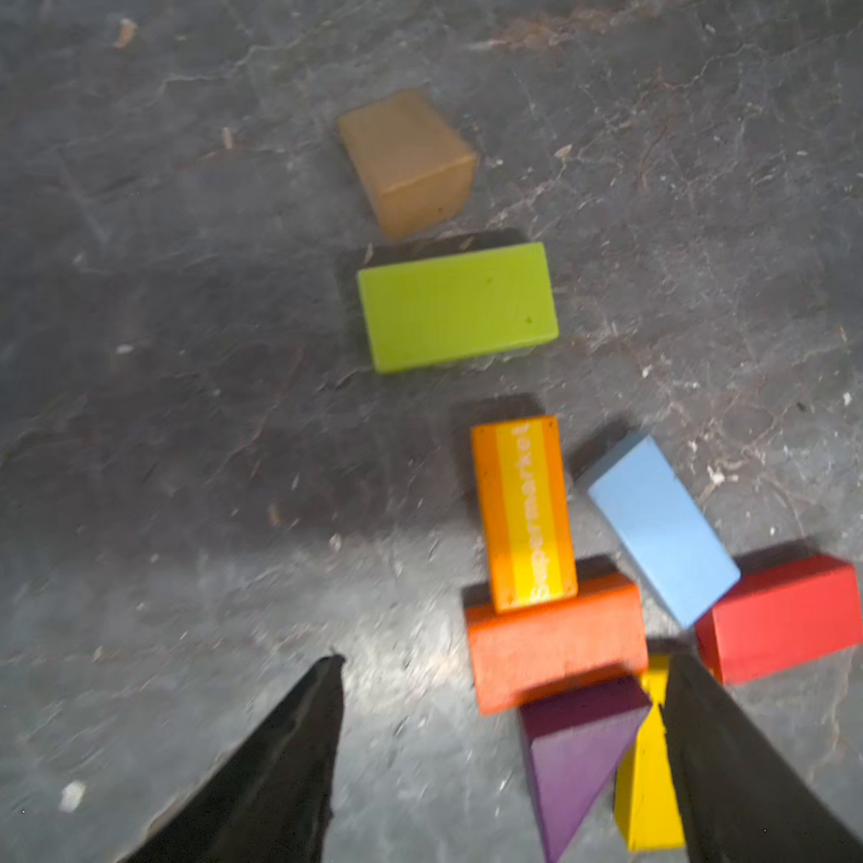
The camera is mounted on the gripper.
how far away is the tan prism @ 408,162 from the camera in this shot
Reply in plain English.
It's about 128 millimetres away.

Still short of the striped orange bar @ 525,514 after the jaws advance 30 millimetres straight ahead? Reply YES or NO.
YES

Is the tool tip left of the green bar @ 457,305? Reply YES or NO.
NO

Check whether the end effector's approach axis comes within 50 millimetres of the red bar @ 783,618. Reply YES or NO.
NO

Teleop here — fingers closer to the yellow bar @ 646,784 or the light blue bar @ 660,526? Reply in plain English.
Closer one's the light blue bar.

How far should the hand move laterally to line up with the purple prism @ 574,755? Reply in plain English.
23 millimetres to the right or so.

What is the two-direction offset between the gripper axis and the tan prism @ 408,162? Reply in plain English.
Adjust 25 millimetres to the left and 87 millimetres up.

